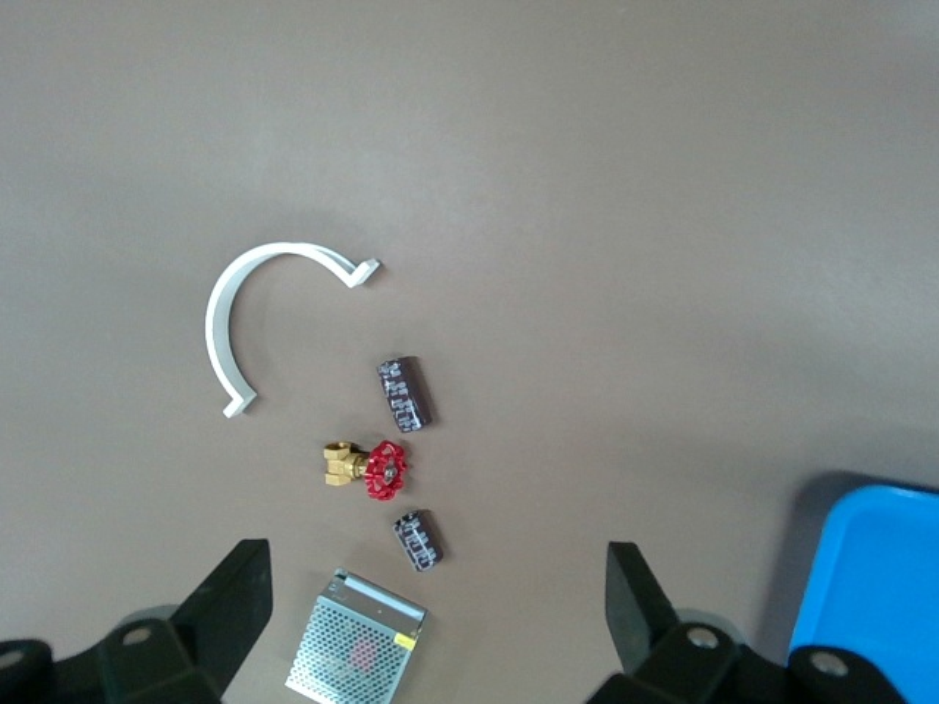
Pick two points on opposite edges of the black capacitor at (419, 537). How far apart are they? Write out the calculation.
Physical size ≈ 5.2 cm
Endpoints: (408, 513), (434, 566)
Size in pixels = sqrt((434 - 408)^2 + (566 - 513)^2) = 59 px
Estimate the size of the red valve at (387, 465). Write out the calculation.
Physical size ≈ 4.9 cm
Endpoints: (377, 499), (394, 443)
Size in pixels = sqrt((394 - 377)^2 + (499 - 443)^2) = 59 px
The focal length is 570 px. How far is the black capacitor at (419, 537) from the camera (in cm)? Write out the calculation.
Depth = focal length * physical size / size in pixels = 570 * 5.2 / 59 = 50.2 cm
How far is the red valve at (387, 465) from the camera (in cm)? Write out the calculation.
Depth = focal length * physical size / size in pixels = 570 * 4.9 / 59 = 47.3 cm
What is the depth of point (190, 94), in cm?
49.5
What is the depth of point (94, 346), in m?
0.56
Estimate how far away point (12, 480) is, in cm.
60.5
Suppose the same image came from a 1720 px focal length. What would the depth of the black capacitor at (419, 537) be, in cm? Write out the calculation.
Depth = focal length * physical size / size in pixels = 1720 * 5.2 / 59 = 151.6 cm
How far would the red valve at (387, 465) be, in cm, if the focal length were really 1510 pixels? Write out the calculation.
Depth = focal length * physical size / size in pixels = 1510 * 4.9 / 59 = 125.4 cm
